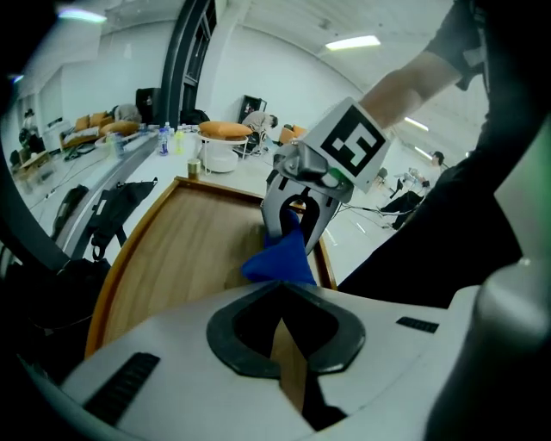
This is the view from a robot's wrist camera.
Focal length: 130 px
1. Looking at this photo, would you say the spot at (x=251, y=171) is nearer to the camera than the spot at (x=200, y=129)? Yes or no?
no
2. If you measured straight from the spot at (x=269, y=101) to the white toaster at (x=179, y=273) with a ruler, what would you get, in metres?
not in frame
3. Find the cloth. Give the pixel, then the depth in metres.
(x=280, y=257), 0.136 metres
